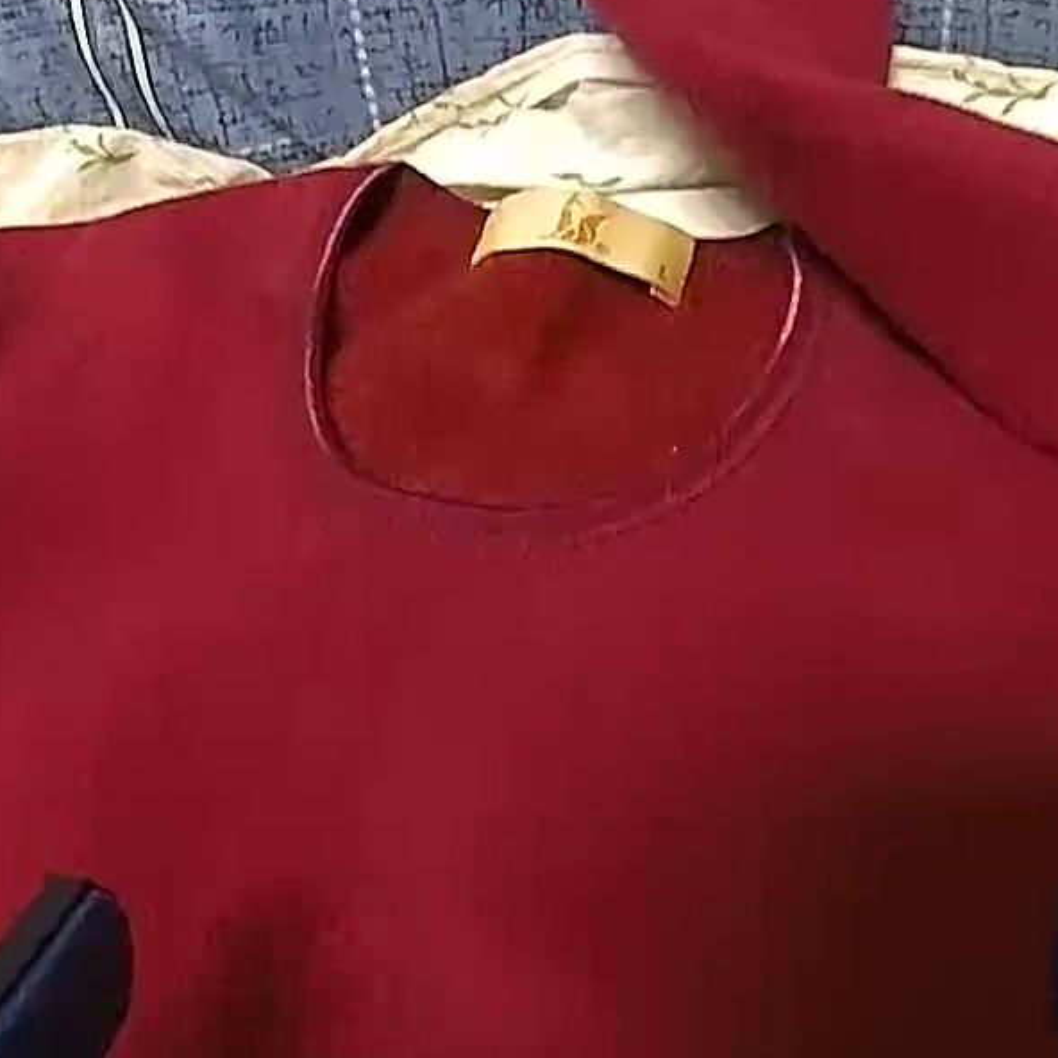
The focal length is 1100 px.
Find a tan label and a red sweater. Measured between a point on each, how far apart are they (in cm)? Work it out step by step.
Tan label: pixel (563, 218), depth ≈ 21.5 cm
Red sweater: pixel (594, 735), depth ≈ 14.5 cm
Gap in the image plane ≈ 9.2 cm
Depth gap = 21.5 − 14.5 = 7.0 cm
Distance = √(gap in the image plane² + depth gap²) = √(9.2² + 7.0²) = 11.6 cm
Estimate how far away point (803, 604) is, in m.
0.158
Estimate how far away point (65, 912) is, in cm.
9.8
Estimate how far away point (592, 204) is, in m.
0.217
